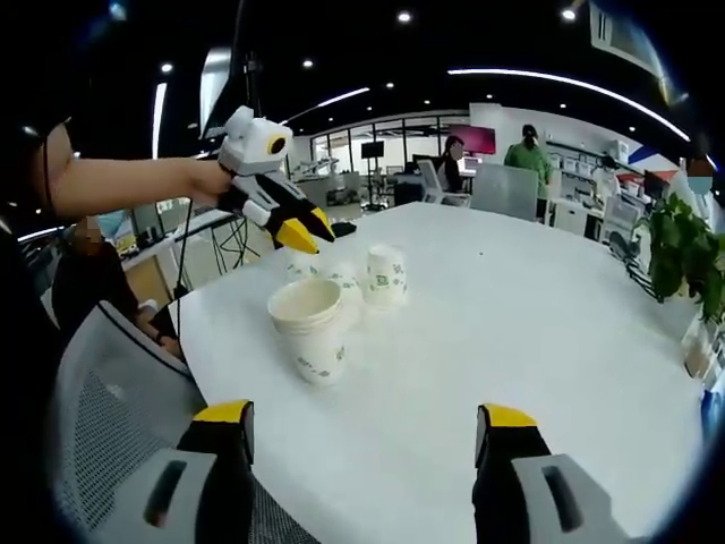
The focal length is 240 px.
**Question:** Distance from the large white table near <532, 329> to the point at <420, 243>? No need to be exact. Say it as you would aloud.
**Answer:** forty centimetres

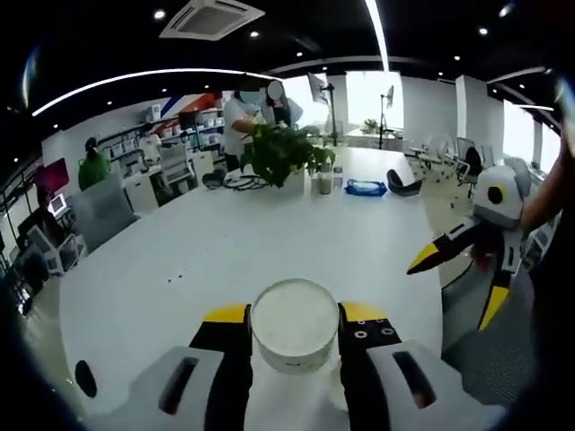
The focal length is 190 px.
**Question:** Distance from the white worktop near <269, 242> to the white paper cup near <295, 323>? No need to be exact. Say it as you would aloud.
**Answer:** forty-four centimetres

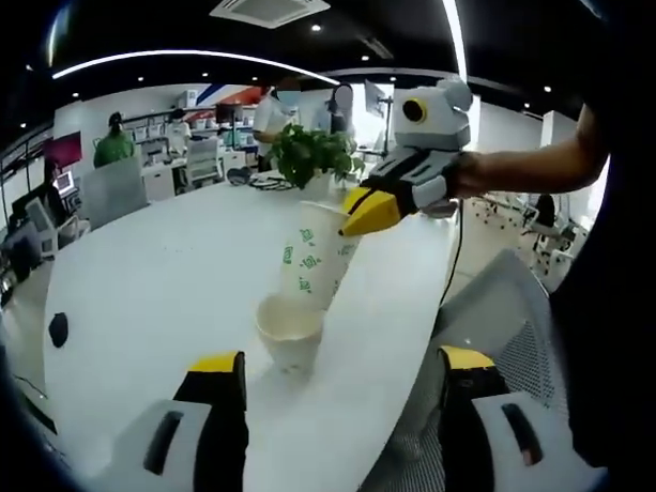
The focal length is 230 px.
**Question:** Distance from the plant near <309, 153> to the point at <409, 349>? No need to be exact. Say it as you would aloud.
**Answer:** seventy centimetres

